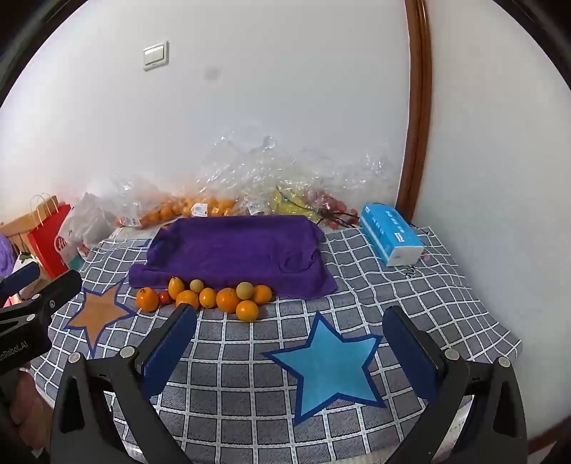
Need depth of the point at (456, 276) from the camera. Reply in plain English. Answer: The camera is 39.2 centimeters from the point at (456, 276).
Let me know the depth of the point at (439, 277). Reply in plain English. Answer: Approximately 37.8 centimeters.
Compare the point at (284, 93) with the point at (335, 295): which one is closer to the camera? Reply in plain English. Answer: Closer: the point at (335, 295)
